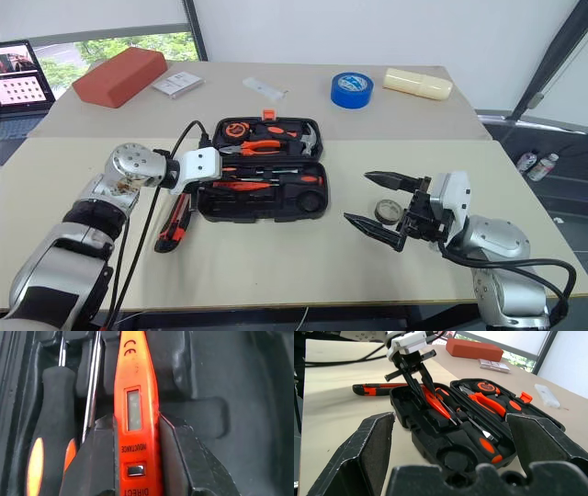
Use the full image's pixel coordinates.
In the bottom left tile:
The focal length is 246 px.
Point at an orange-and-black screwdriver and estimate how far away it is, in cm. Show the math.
Pixel: (47, 469)
Edges: (33, 435), (75, 442)
Size in pixels = sqrt((75 - 33)^2 + (442 - 435)^2) = 43 px
Real size: about 2.1 cm
Distance = focal length * real size / size in pixels = 246 * 2.1 / 43 = 12.0 cm
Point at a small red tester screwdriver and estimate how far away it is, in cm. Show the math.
Pixel: (134, 414)
Edges: (115, 409), (158, 407)
Size in pixels = sqrt((158 - 115)^2 + (409 - 407)^2) = 43 px
Real size: about 1.8 cm
Distance = focal length * real size / size in pixels = 246 * 1.8 / 43 = 10.3 cm
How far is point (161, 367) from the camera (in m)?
0.11
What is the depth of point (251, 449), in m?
0.10
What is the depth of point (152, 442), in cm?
8.7
